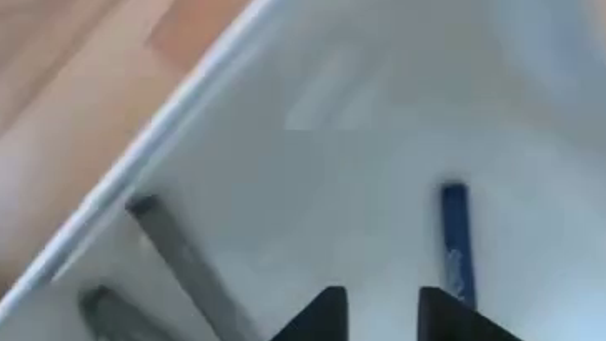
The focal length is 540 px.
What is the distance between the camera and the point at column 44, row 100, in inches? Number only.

5.5

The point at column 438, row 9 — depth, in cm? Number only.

15.2

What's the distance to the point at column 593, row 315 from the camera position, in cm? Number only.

17.7

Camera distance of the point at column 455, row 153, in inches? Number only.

6.3

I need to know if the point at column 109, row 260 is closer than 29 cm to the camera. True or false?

true

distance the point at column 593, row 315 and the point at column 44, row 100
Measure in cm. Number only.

18.2

